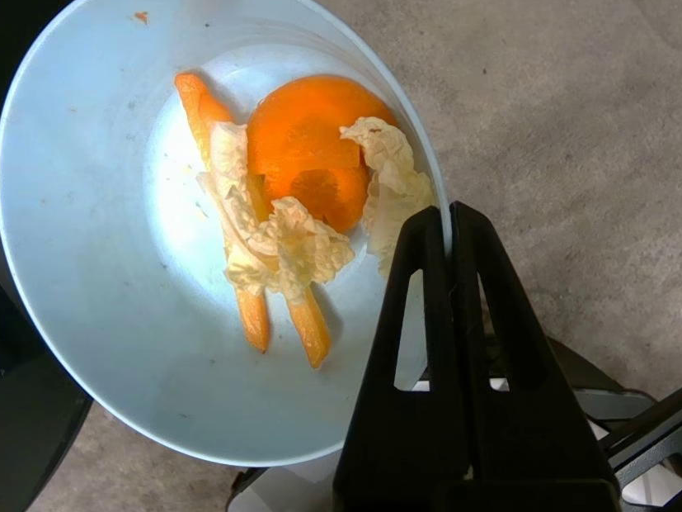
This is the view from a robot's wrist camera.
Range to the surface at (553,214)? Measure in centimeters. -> ~70.0 cm
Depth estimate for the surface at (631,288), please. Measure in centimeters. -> ~70.5 cm
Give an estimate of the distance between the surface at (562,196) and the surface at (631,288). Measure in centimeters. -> ~16.6 cm
